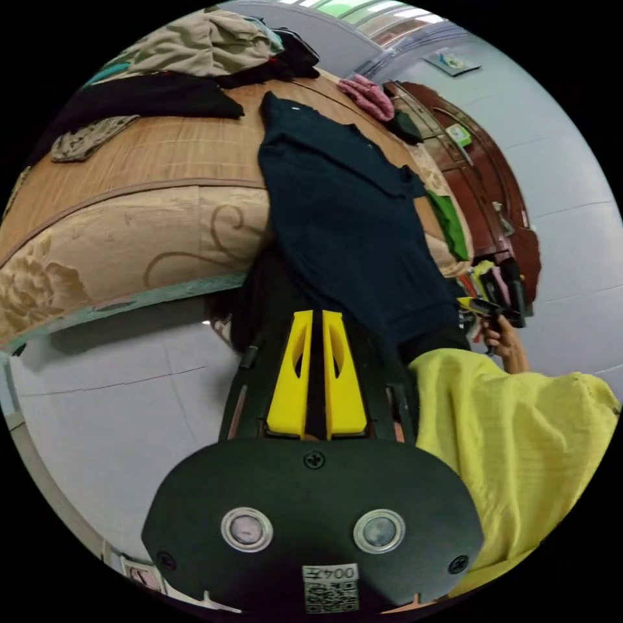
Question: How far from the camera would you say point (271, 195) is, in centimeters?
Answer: Roughly 25.6 cm

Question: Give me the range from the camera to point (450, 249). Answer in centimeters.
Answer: Roughly 77.5 cm

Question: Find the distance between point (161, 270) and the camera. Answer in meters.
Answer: Roughly 0.229 m

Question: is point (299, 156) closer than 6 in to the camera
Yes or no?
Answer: No

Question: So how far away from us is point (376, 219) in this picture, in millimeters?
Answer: Roughly 389 mm

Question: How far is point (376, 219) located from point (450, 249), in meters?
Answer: Roughly 0.709 m

